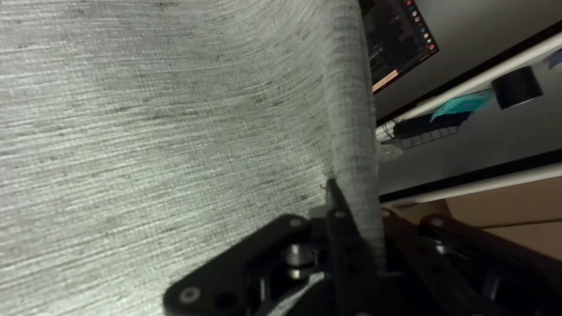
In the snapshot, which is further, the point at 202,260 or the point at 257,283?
the point at 202,260

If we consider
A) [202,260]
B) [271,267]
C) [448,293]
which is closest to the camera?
[448,293]

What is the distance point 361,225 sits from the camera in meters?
0.12

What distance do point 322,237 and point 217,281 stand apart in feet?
0.15

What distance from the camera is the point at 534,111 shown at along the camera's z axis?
3.607 ft

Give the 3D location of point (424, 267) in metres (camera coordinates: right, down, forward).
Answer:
(0.039, 0.030, 0.090)

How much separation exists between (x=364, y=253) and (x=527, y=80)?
1204mm

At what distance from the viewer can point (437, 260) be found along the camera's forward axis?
0.09 m

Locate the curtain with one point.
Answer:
[176, 131]

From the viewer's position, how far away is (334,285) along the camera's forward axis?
84 mm

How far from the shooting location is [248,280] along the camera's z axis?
0.10 metres

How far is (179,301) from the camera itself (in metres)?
0.08

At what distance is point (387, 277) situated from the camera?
0.313 feet

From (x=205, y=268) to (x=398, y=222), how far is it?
73 millimetres

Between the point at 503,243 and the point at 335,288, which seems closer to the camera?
the point at 335,288

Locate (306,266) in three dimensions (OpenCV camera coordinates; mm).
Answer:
(9, 41, 124)

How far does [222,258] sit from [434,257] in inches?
2.51

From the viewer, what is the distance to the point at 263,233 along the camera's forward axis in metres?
0.11
